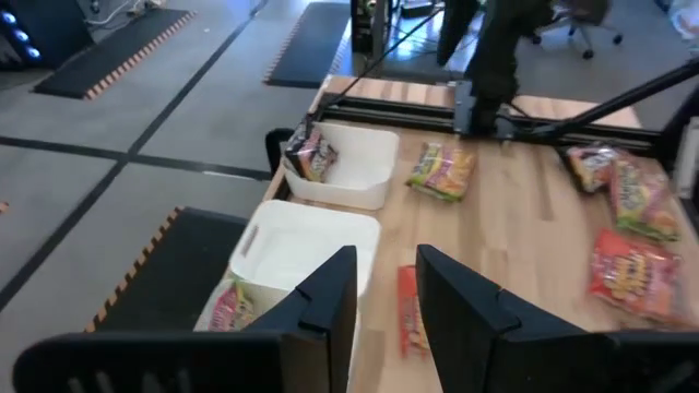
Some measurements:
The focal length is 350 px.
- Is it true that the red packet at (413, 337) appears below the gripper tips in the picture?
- Yes.
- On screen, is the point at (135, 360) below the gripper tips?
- Yes.
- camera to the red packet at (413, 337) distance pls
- 48.2 cm.
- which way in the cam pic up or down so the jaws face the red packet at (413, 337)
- Down.
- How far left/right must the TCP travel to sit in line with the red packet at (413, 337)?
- Right: 7.1 cm.
